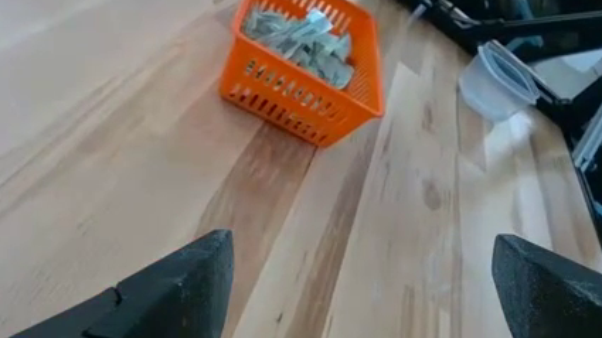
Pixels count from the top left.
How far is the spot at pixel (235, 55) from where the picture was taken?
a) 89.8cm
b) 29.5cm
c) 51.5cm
b
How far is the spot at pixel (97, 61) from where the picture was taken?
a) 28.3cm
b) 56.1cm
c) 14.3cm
a
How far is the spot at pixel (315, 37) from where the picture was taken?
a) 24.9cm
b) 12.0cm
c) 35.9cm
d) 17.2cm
c
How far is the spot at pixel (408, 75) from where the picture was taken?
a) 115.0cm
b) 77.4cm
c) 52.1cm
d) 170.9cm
c
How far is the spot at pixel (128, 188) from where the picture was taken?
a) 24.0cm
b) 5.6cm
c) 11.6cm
a
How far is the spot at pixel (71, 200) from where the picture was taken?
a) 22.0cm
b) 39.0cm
a
